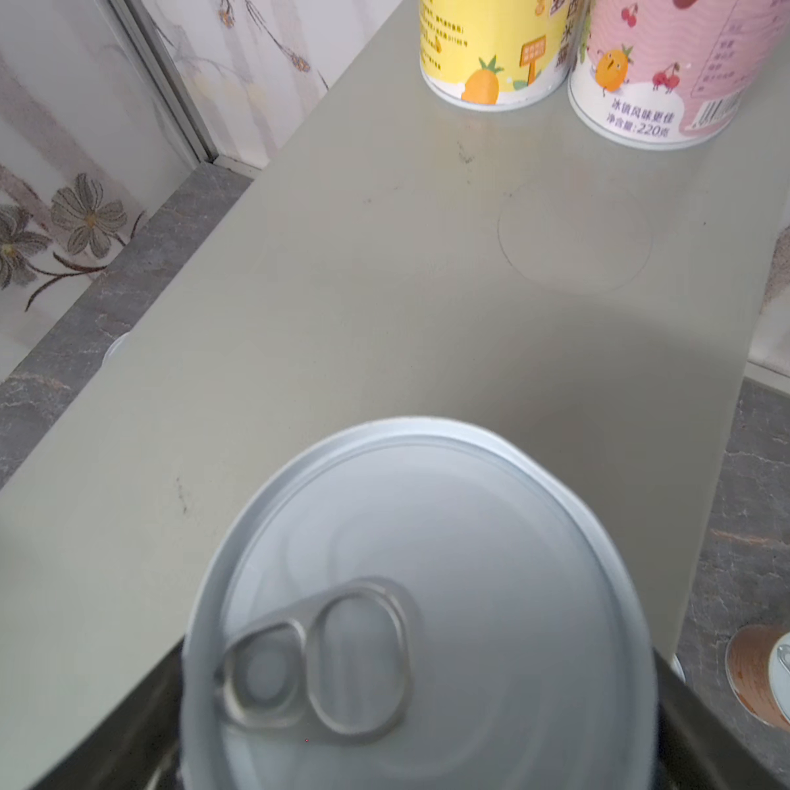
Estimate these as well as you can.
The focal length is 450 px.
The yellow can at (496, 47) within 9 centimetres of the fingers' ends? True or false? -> false
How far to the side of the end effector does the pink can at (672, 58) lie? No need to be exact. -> right 10 centimetres
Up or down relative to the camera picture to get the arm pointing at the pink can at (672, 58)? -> up
